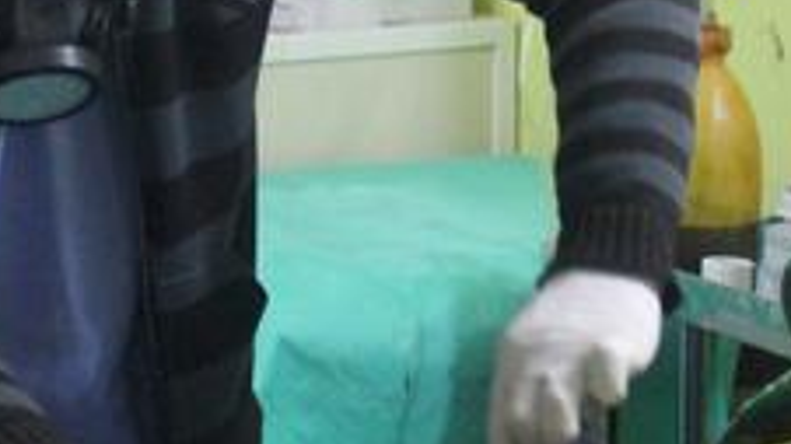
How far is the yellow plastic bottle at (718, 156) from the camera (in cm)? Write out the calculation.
Endpoints: (716, 15), (690, 267)
Physical size: about 23.5 cm
Size in the image = sqrt((716 - 690)^2 + (267 - 15)^2) = 253 px
Focal length: about 3060 px
Distance from the camera = focal length * physical size / size in the image = 3060 * 23.5 / 253 = 284.2 cm
